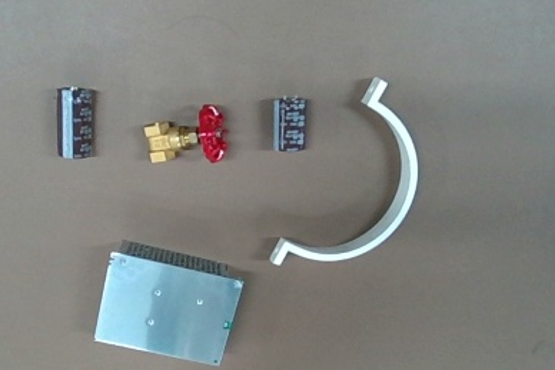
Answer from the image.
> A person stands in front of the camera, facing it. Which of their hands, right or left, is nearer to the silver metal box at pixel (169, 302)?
Right
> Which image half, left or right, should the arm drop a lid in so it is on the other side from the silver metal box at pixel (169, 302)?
Right
